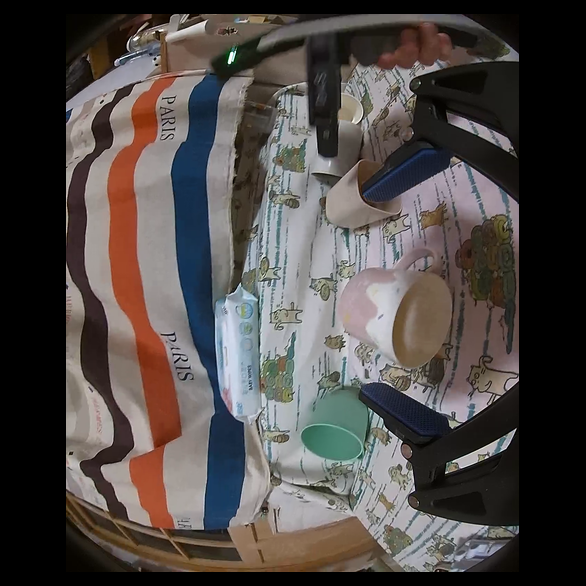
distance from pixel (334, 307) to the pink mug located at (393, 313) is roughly two hundred ten millimetres
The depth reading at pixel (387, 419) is seventy-five millimetres.
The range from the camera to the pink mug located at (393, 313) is one hundred forty-four millimetres.
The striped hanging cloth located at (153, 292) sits three hundred twenty-two millimetres from the camera.
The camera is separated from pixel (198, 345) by three hundred seventy-six millimetres.
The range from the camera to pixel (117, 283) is two hundred eighty-nine millimetres.
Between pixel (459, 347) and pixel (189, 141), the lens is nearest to pixel (459, 347).
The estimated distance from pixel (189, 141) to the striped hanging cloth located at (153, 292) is three hundred six millimetres.
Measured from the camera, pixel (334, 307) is three hundred fifty-four millimetres away.
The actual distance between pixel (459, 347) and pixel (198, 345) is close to four hundred thirteen millimetres.
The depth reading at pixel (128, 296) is three hundred two millimetres.
